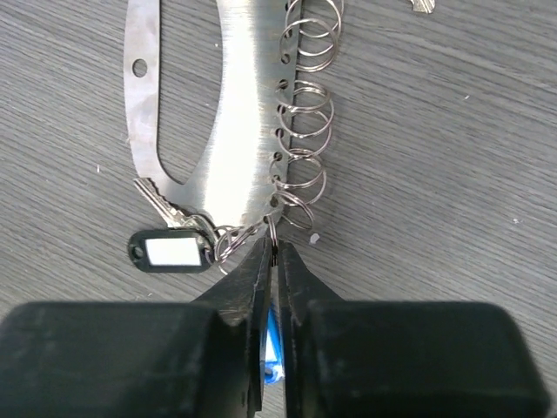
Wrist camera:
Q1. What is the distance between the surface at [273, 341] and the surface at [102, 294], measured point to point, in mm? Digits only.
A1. 97

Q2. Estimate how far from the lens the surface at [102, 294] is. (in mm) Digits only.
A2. 183

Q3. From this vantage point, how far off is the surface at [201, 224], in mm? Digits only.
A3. 164

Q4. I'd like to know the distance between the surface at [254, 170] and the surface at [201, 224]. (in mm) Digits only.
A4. 38

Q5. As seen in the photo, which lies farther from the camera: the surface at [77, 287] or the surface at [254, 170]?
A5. surface at [77, 287]

